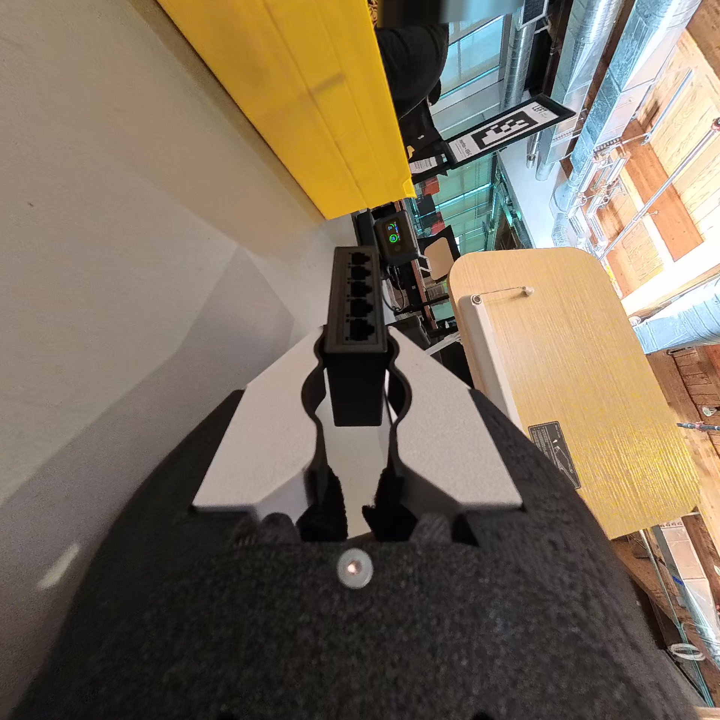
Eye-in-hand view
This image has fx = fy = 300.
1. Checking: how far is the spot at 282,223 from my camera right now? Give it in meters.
0.237 m
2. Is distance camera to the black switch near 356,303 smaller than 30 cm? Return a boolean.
True
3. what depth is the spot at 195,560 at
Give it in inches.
2.1 in
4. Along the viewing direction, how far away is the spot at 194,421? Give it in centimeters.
11.2 cm
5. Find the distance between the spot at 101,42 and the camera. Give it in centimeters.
12.0 cm
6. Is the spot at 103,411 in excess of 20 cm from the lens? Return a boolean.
False
